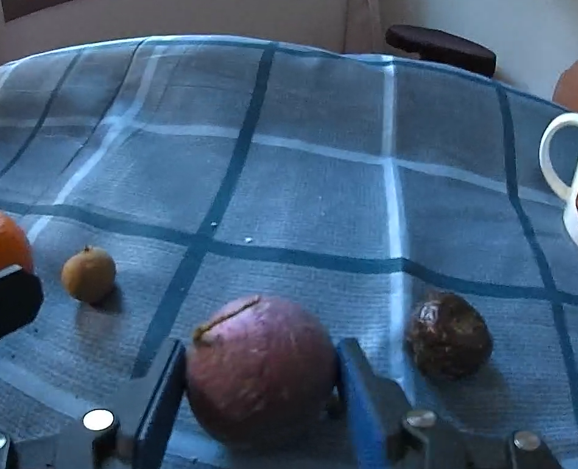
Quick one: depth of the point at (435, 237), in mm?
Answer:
204
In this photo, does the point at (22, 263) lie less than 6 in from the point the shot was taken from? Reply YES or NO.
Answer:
YES
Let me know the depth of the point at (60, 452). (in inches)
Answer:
2.2
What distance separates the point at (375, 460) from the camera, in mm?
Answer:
69
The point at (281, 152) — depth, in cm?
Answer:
25.6
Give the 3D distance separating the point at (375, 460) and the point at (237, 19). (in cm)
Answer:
174.4
